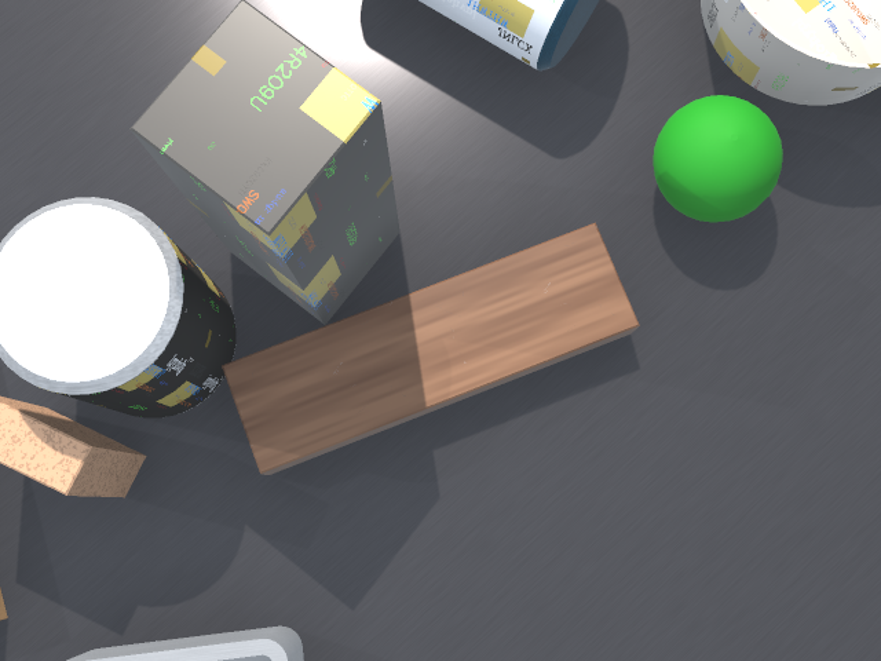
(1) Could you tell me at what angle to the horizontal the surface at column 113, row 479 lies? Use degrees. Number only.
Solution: 90
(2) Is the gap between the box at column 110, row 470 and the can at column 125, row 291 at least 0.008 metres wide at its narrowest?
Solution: Yes.
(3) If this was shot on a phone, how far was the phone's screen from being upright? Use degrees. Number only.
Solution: 80
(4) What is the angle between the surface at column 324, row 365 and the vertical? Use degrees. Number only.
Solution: 90
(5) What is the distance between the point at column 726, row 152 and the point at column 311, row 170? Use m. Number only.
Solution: 0.200
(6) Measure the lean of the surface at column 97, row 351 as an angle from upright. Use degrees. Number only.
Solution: 90
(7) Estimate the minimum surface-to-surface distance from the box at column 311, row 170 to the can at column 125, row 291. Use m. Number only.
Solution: 0.016
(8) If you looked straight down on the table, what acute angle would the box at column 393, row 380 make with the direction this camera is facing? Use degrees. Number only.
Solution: 68
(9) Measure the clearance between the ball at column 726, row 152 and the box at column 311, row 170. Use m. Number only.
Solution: 0.119
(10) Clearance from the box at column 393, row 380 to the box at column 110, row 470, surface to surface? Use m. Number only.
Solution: 0.049
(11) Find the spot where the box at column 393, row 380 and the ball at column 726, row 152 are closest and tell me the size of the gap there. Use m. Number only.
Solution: 0.033
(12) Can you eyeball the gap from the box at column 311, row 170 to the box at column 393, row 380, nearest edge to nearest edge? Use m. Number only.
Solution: 0.005
